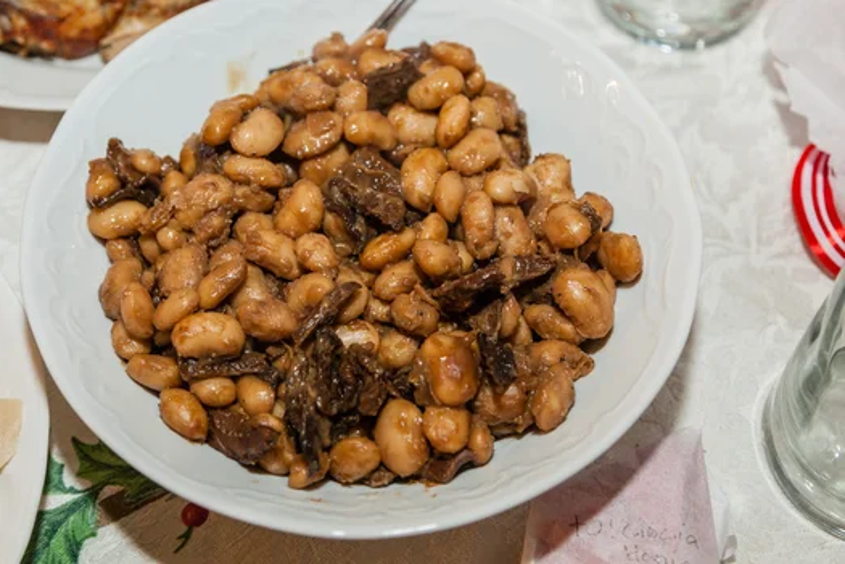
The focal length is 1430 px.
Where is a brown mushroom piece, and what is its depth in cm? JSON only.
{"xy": [239, 435], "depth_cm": 46.5}
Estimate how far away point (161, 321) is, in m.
0.476
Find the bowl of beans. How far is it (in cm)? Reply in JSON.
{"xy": [361, 255], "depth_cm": 50.1}
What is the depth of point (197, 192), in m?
0.505
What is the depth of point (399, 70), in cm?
53.0
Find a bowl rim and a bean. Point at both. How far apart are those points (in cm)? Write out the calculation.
Bowl rim: pixel (456, 514), depth ≈ 43.6 cm
Bean: pixel (401, 437), depth ≈ 45.6 cm
Difference across the image ≈ 2.6 cm
Depth difference = 45.6 − 43.6 = 2.0 cm
Straight-line distance = √(difference across the image² + depth difference²) = √(2.6² + 2.0²) = 3.3 cm
